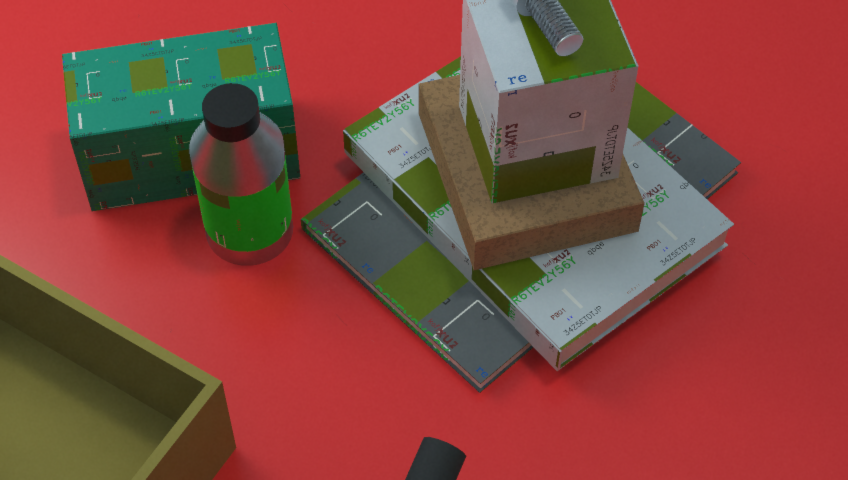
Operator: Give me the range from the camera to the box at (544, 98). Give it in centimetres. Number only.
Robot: 80.0
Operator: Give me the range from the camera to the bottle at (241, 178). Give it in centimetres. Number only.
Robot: 85.2
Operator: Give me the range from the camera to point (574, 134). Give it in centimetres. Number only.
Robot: 83.3
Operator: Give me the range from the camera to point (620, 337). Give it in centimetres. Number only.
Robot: 89.5
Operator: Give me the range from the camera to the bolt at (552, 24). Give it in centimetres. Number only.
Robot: 78.9
